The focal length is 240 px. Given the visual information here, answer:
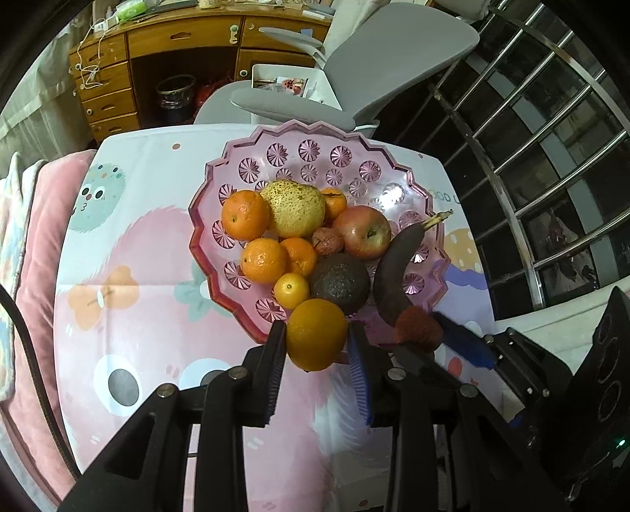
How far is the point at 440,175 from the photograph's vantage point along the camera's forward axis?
423 mm

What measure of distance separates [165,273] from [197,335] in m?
0.08

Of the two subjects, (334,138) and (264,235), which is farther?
(334,138)

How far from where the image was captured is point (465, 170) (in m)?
0.50

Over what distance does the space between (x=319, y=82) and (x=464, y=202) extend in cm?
60.7

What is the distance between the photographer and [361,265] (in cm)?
21.3

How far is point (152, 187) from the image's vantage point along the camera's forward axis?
0.25 metres

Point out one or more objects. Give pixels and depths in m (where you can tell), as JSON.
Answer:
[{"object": "avocado", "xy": [341, 282], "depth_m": 0.198}, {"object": "apple", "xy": [367, 231], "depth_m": 0.243}, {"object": "pink fruit plate", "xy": [276, 156], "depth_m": 0.265}, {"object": "metal window grille", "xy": [551, 138]}, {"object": "pink cushion", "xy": [36, 236]}, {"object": "blackened banana", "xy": [396, 276], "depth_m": 0.234}]

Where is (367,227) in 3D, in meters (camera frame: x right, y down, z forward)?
(0.055, -0.041, 0.242)

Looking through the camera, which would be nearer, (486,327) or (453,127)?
(486,327)

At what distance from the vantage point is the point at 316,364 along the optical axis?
0.358 feet

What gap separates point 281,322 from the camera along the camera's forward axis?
0.12m

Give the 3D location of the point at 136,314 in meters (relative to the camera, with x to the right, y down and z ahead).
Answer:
(-0.188, 0.050, 0.203)

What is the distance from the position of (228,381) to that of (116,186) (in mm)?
327

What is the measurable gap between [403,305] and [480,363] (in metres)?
0.09

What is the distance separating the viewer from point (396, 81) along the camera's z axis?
0.37 meters

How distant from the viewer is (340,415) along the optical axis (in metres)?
0.23

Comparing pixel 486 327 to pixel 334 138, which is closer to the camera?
pixel 334 138
